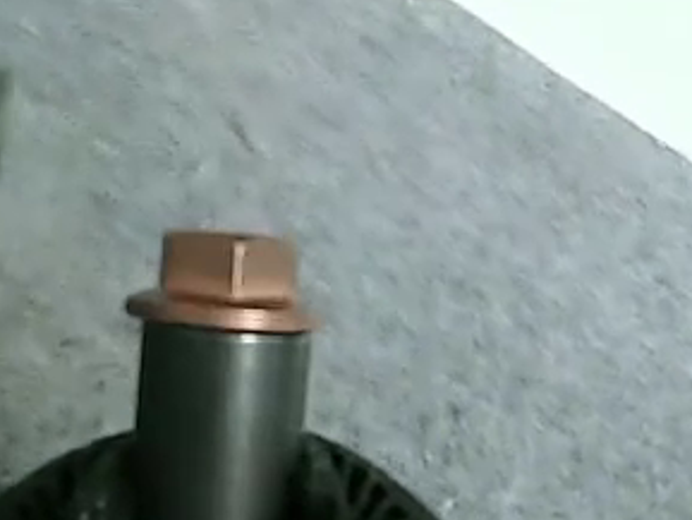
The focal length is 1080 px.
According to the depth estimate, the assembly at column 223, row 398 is 4.3 in from the camera.
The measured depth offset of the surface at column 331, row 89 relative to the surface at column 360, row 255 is 2.0 in.
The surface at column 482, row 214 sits 13.8 in from the camera.
